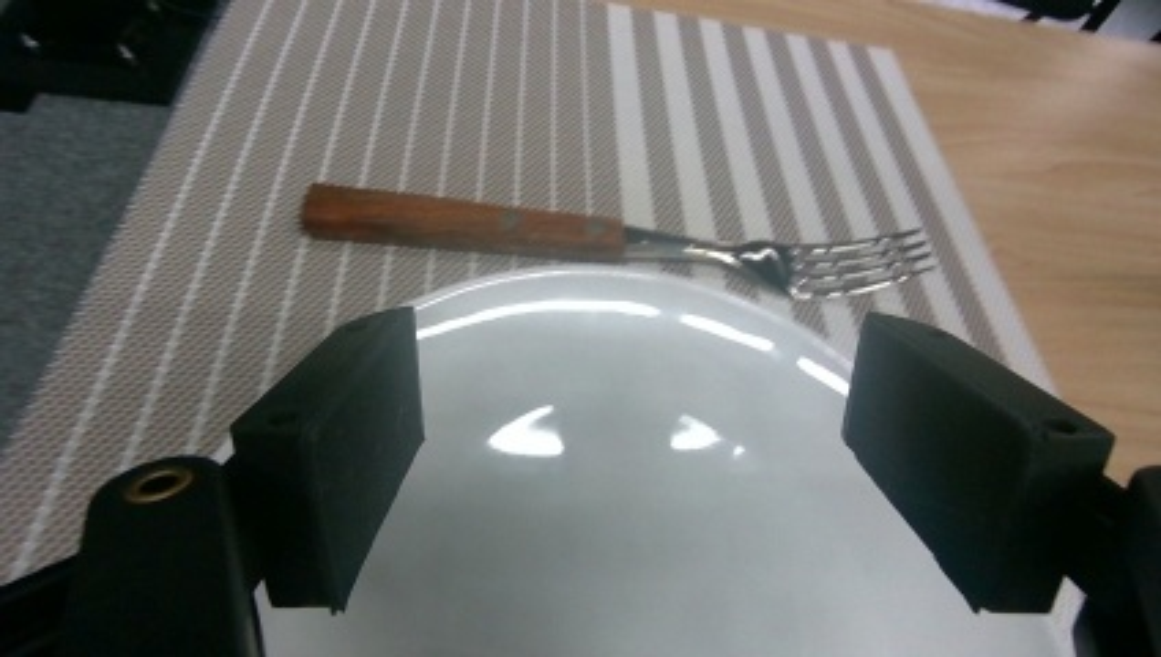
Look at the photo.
With the gripper opened to 30mm, will the brown handle fit between the fingers?
Yes.

Farther one, the white plate or the brown handle?
the brown handle

what depth is the fork at
Give it in millimeters.
Its depth is about 215mm.

How long is the brown handle from one end to the other in millimeters?
Roughly 98mm.

